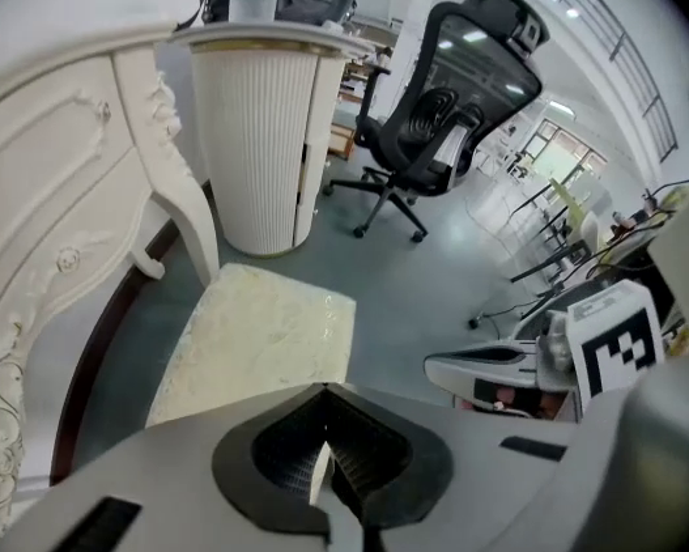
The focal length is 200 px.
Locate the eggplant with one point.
Not in view

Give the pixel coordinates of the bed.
Not visible

Find the tall white ribbed bin. Give the pixel, then the depth in millimetres.
(254, 140), 422 millimetres

